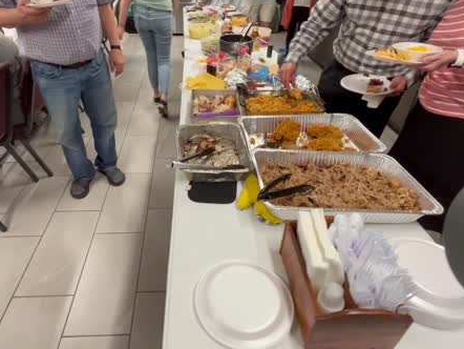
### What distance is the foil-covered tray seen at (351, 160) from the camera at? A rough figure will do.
114 cm

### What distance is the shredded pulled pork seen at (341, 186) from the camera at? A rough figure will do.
105 cm

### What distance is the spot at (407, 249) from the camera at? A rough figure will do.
88 cm

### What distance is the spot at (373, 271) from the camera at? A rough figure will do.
73 cm

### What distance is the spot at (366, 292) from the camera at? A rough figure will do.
71 cm

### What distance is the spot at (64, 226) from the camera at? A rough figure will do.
192 cm

